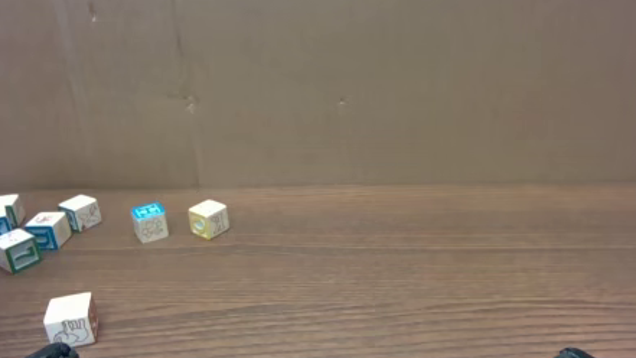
1. Does the white cube @ (48, 227) measure less than 8 cm from side to side?
yep
2. Measure the straight-line distance from the small cube @ (16, 253) to the white cube @ (48, 227). (Unit: centimetres) Digits only.
4.1
